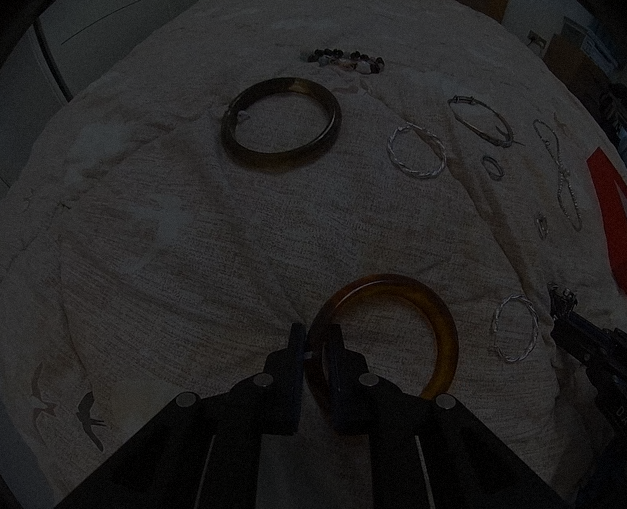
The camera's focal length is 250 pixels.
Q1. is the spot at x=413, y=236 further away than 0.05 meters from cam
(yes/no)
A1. Yes

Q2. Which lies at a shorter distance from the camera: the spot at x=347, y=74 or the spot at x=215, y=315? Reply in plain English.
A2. Measured from the camera, the closer of the spot at x=347, y=74 and the spot at x=215, y=315 is the spot at x=215, y=315.

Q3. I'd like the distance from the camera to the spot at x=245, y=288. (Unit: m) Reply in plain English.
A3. Measured from the camera, the spot at x=245, y=288 is 0.109 meters away.

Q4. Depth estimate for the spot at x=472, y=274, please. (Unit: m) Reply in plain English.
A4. The spot at x=472, y=274 is at a depth of 0.112 meters.

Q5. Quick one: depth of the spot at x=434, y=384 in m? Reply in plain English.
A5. The range from the camera to the spot at x=434, y=384 is 0.095 meters.

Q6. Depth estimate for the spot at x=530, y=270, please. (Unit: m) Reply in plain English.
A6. The spot at x=530, y=270 is at a depth of 0.109 meters.

